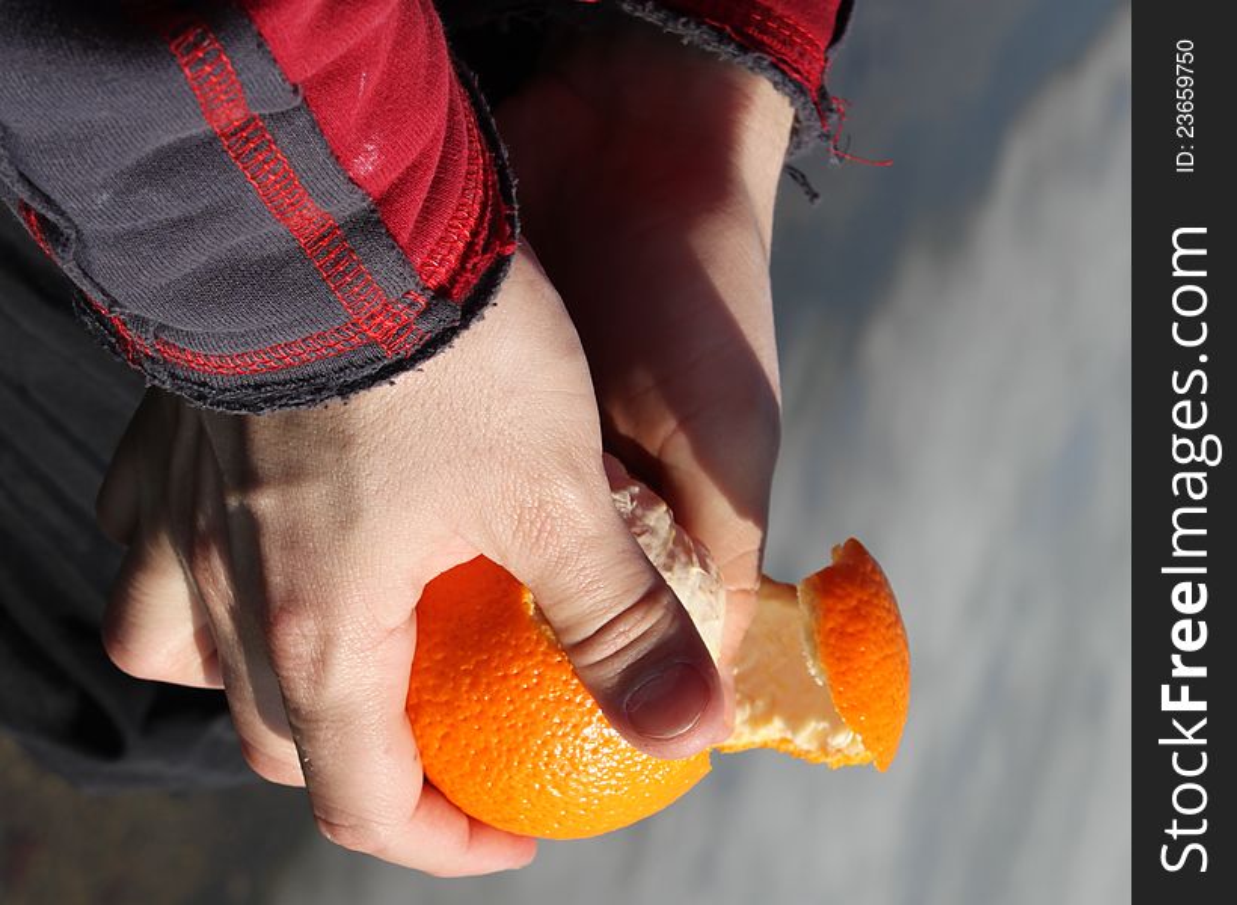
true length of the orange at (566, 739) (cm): 10.3
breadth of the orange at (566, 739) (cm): 6.6
